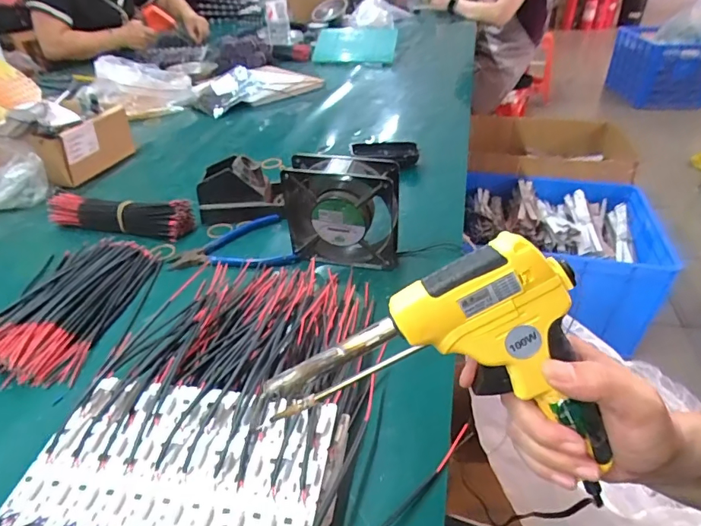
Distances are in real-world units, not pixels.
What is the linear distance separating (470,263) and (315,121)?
0.77 meters

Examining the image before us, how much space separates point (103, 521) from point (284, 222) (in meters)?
0.40

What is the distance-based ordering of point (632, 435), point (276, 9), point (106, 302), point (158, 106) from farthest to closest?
point (276, 9) > point (158, 106) > point (106, 302) > point (632, 435)

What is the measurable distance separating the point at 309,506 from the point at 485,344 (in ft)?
0.49

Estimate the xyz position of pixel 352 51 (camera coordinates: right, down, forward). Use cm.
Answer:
(0.6, -64.9, 138.1)

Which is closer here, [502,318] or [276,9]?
[502,318]

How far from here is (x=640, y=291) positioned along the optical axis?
1278 mm

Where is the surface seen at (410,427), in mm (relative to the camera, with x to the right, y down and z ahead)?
(45, 124, 340)

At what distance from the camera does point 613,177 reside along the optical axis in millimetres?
1635

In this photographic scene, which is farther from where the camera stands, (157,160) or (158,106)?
(158,106)

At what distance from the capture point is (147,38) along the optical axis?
157.1 cm

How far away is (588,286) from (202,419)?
122.3cm

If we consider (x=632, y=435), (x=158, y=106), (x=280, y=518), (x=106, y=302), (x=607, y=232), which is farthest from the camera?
(x=607, y=232)

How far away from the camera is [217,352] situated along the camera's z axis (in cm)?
37.7

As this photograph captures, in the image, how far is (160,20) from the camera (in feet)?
4.90

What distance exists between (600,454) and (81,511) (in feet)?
1.02

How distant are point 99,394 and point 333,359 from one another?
20.8 cm

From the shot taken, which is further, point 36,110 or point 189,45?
point 189,45

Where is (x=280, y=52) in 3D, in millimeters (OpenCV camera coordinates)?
(-212, -637, 1362)

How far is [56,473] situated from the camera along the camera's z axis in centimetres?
29.9

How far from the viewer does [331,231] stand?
49.9cm

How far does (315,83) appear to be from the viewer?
3.761 feet

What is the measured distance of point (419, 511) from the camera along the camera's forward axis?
0.991 ft
